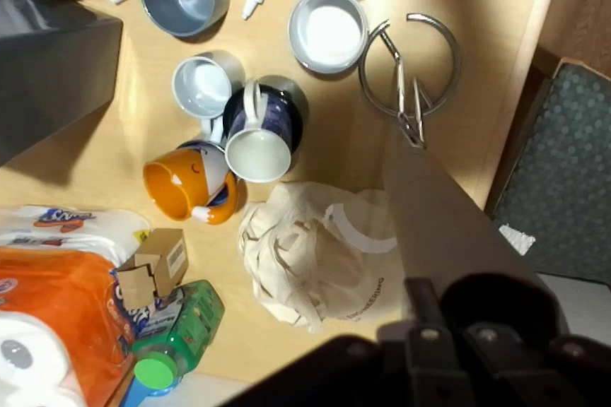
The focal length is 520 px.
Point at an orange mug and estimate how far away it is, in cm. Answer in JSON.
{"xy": [189, 175], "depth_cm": 64.3}
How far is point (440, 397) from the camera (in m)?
0.096
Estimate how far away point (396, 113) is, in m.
0.720
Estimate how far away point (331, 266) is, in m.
0.734
